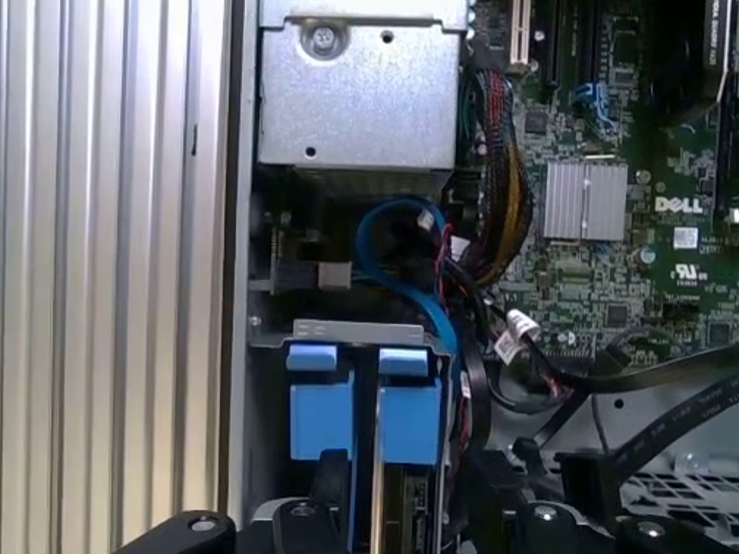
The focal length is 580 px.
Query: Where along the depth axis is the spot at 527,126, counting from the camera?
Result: About 324 millimetres.
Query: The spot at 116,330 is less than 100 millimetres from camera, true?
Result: No.
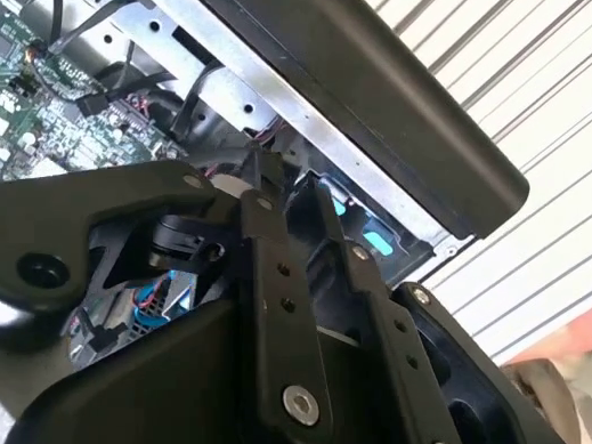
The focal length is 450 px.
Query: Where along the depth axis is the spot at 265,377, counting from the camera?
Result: About 66 millimetres.
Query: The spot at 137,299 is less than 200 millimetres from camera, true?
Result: No.
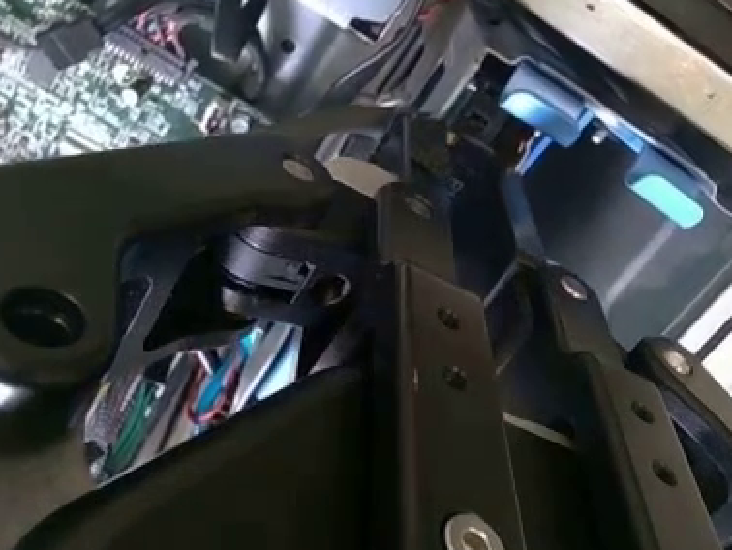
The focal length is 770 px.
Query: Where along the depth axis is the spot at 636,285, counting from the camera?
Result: About 191 millimetres.
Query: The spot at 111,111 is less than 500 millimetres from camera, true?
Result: Yes.
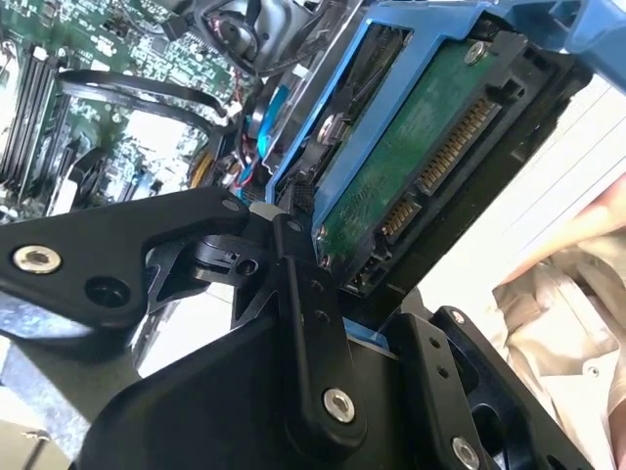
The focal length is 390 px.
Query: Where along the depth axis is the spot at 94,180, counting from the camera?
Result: About 370 millimetres.
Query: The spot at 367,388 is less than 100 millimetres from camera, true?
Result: Yes.
